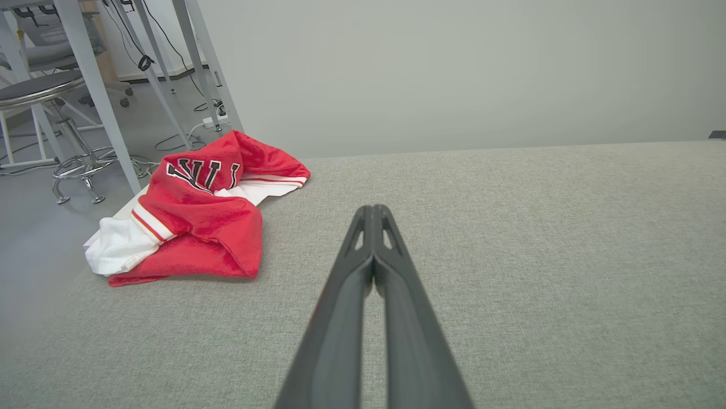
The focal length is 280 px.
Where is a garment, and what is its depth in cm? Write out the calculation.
Position in the image: (190, 232)
Opposite edges: (162, 277), (241, 132)
Size in the image = sqrt((241 - 162)^2 + (277 - 132)^2) = 165 px
Physical size: about 20.3 cm
Distance = focal length * physical size / size in the image = 280 * 20.3 / 165 = 34.4 cm
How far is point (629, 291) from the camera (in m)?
0.23
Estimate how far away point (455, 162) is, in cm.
42.6
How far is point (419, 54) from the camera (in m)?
0.57
